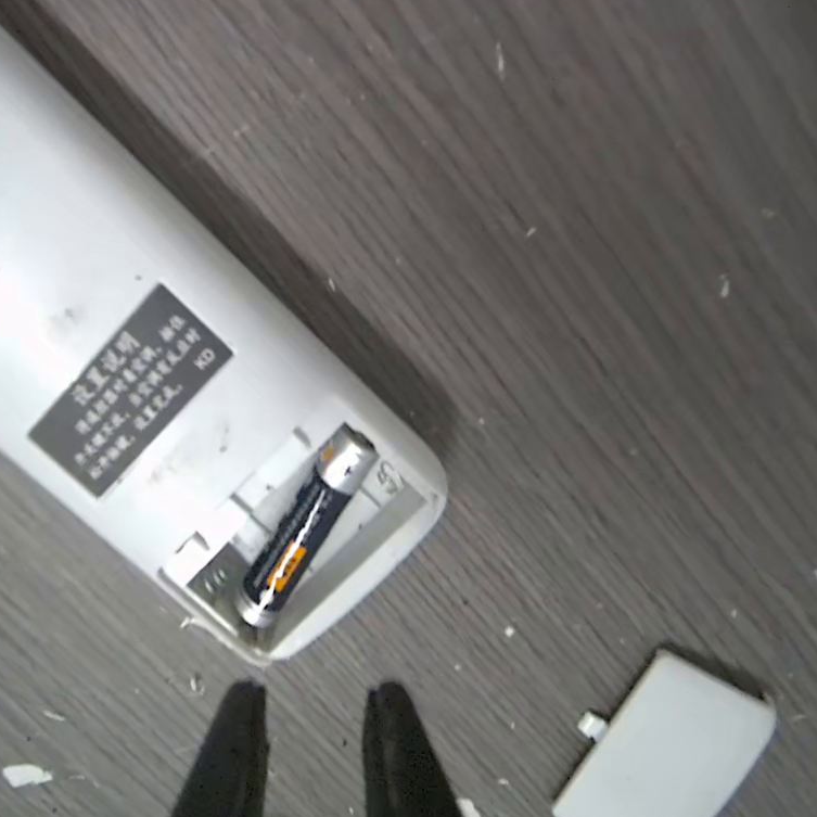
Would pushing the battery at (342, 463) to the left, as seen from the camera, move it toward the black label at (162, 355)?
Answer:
Yes
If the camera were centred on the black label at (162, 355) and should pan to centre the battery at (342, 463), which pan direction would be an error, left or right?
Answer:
Left
